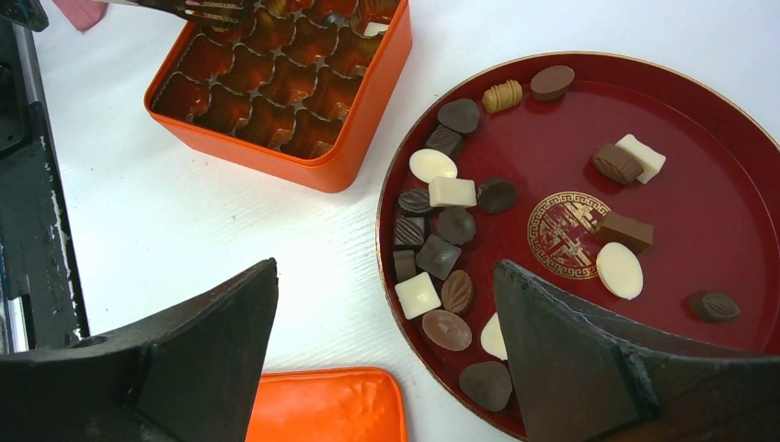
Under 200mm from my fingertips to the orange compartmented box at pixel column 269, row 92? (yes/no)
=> no
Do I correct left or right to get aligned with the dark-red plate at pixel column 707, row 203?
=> right
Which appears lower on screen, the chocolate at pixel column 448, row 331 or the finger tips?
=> the chocolate at pixel column 448, row 331
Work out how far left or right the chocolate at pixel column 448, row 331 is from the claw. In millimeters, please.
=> 44mm to the right
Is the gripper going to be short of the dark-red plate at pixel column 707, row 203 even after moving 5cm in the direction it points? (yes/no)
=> yes
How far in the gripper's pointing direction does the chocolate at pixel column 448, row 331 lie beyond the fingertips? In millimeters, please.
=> 36mm
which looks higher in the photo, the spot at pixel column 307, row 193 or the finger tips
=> the spot at pixel column 307, row 193
